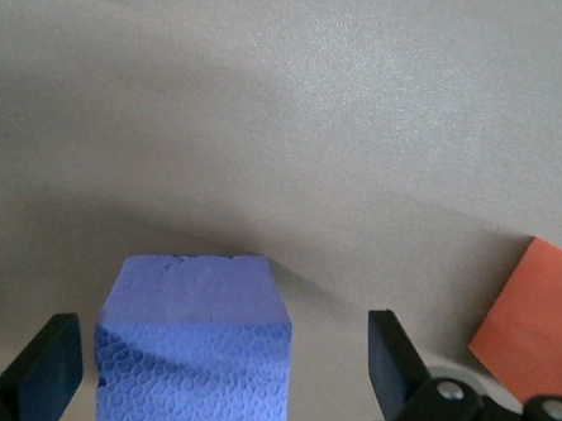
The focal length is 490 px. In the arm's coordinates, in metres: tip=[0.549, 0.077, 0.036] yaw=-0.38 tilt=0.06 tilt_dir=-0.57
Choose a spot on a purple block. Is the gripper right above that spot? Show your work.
Purple block: pixel (193, 349)
Going straight down, the gripper lands at: (225, 320)
Offset right in the image: about -0.010 m
Offset up in the image: about 0.000 m
Image right, in the arm's axes = (cos(yaw), sin(yaw)) = (cos(-0.38), sin(-0.38)) = (0.929, -0.371)
Image up, in the arm's axes = (-sin(yaw), cos(yaw)) = (0.371, 0.929)
Move = offset right * image right + offset up * image up = -0.010 * (0.929, -0.371) + 0.000 * (0.371, 0.929) = (-0.009, 0.004) m
Goal = tip + move = (0.549, 0.077) + (-0.009, 0.004) = (0.540, 0.081) m
Distance to move = sqrt((-0.009)^2 + 0.004^2) = 0.010 m
Lined up (within 0.02 m)? 0.010 < 0.02, so yes
